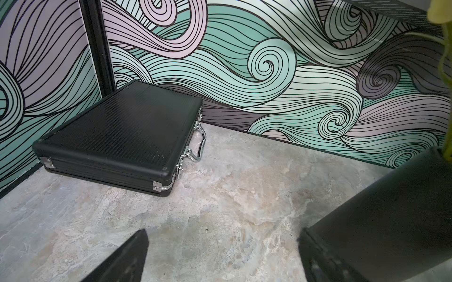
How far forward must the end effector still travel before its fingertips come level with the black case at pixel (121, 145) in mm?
Approx. 186 mm
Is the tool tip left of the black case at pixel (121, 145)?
No
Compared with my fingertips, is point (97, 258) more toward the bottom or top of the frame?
Bottom
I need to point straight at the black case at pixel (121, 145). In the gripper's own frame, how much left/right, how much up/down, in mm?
179 mm left, 40 mm down
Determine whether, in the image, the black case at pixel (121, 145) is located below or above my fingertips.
Above
